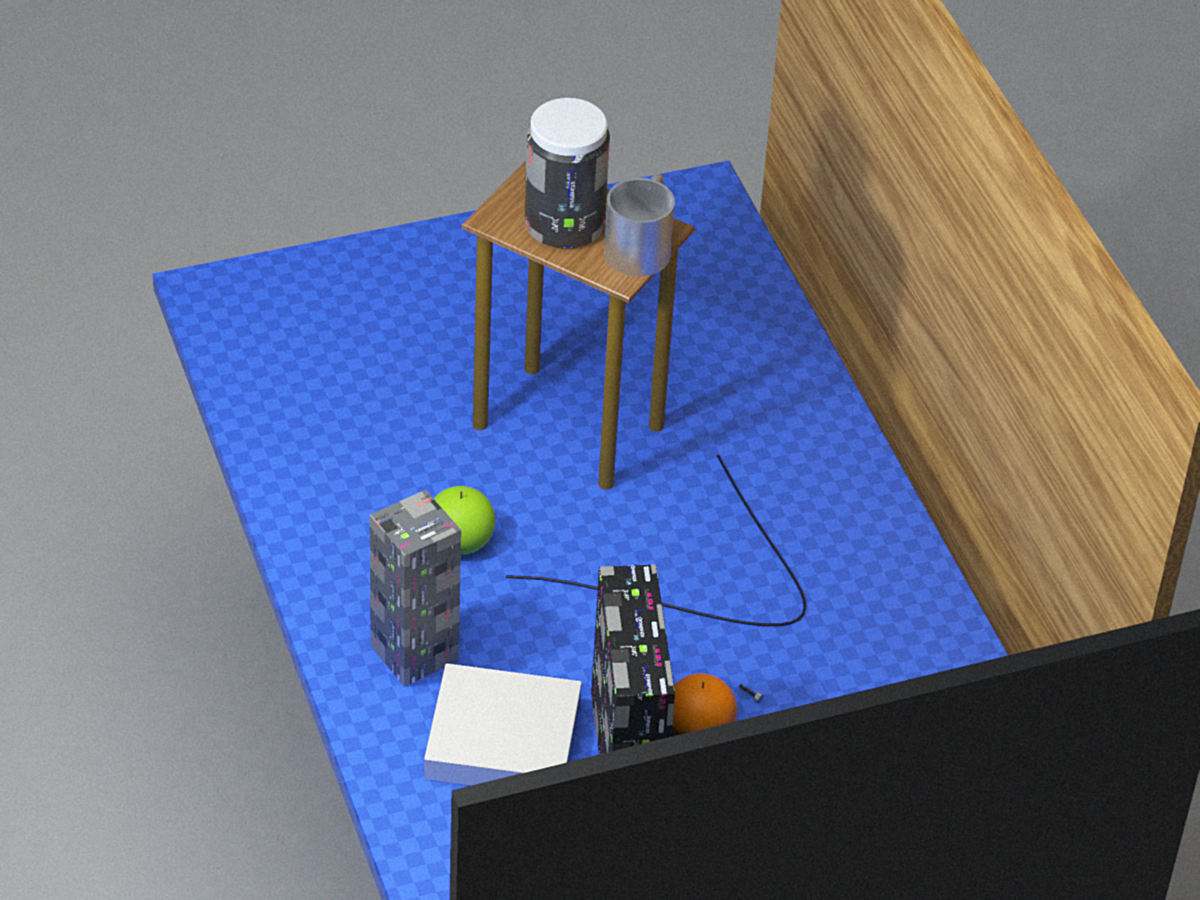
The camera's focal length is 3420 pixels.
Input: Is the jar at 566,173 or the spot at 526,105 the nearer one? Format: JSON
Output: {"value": "jar at 566,173"}
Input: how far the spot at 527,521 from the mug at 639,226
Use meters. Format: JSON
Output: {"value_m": 0.40}
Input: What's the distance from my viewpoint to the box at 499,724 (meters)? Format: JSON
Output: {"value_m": 3.60}
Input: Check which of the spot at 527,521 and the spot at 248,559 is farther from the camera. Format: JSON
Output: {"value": "spot at 248,559"}
